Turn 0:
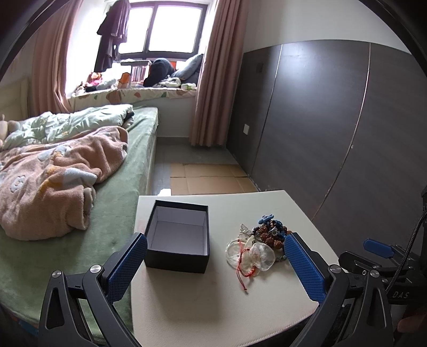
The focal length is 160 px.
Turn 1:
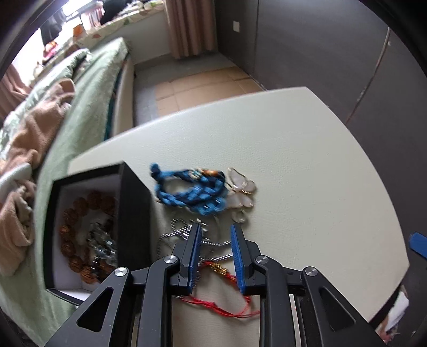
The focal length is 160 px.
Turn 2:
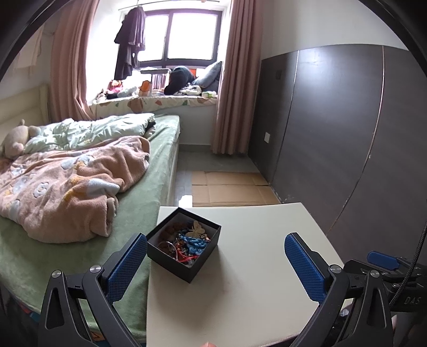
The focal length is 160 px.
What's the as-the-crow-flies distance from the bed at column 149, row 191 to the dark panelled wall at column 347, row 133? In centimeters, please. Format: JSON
{"answer_cm": 89.3}
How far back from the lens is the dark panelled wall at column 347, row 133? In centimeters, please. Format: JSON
{"answer_cm": 57.5}
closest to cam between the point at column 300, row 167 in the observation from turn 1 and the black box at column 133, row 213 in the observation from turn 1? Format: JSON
{"answer": "black box at column 133, row 213 in the observation from turn 1"}
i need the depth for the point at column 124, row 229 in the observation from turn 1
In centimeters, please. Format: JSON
{"answer_cm": 10.0}
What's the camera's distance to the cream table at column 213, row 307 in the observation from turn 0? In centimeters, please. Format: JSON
{"answer_cm": 20.3}
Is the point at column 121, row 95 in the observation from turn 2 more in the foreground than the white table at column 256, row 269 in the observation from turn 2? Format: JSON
{"answer": false}
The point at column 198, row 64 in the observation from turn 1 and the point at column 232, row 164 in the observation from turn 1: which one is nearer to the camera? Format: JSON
{"answer": "point at column 232, row 164 in the observation from turn 1"}
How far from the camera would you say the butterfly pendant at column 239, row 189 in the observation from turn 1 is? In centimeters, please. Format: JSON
{"answer_cm": 15.6}
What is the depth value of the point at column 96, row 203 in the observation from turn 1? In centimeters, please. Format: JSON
{"answer_cm": 14.0}
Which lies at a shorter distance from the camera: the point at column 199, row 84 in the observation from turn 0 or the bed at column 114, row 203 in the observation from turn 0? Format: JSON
{"answer": "bed at column 114, row 203 in the observation from turn 0"}
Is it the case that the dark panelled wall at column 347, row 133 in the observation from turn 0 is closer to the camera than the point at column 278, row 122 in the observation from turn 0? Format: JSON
{"answer": true}
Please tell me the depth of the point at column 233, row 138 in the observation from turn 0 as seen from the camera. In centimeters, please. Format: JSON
{"answer_cm": 173.9}
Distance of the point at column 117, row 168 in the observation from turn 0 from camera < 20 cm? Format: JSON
{"answer": false}
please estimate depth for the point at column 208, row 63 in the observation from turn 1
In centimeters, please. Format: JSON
{"answer_cm": 113.1}
